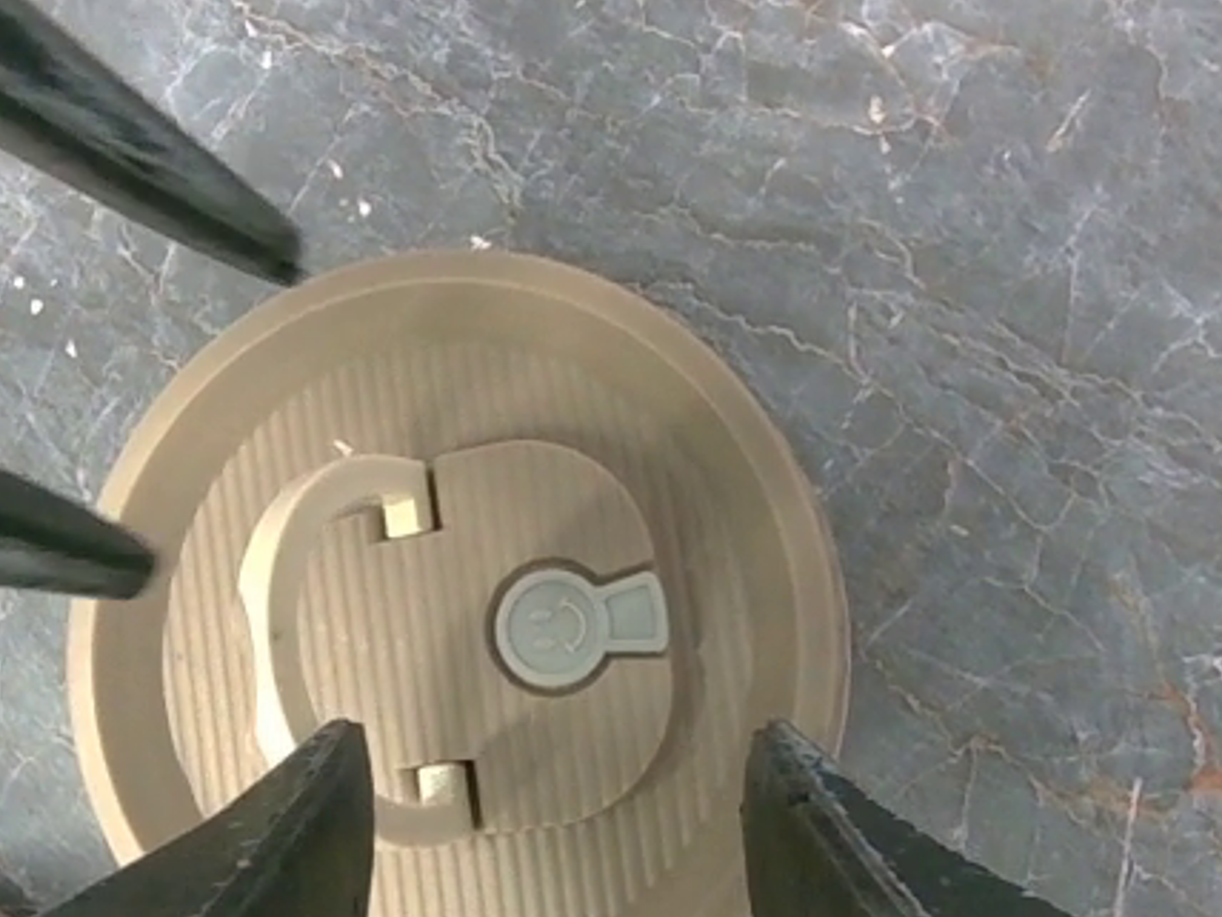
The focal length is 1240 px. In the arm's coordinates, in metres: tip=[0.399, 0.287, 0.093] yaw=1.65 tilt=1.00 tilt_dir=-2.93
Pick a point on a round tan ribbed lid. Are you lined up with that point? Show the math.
Round tan ribbed lid: pixel (463, 492)
Spot straight below the gripper: (589, 740)
Gap right in the image: about -0.018 m
Gap up in the image: about 0.036 m
Image right, in the arm's axes = (cos(yaw), sin(yaw)) = (cos(1.65), sin(1.65)) = (-0.079, 0.997)
Image up, in the arm's axes = (-sin(yaw), cos(yaw)) = (-0.997, -0.079)
Move = gap right * image right + gap up * image up = -0.018 * (-0.079, 0.997) + 0.036 * (-0.997, -0.079) = (-0.034, -0.021) m
Target = tip + move = (0.399, 0.287) + (-0.034, -0.021) = (0.365, 0.266) m
Distance to move = sqrt((-0.034)^2 + (-0.021)^2) = 0.040 m
Lined up (within 0.02 m)? 0.040 >= 0.02, so no
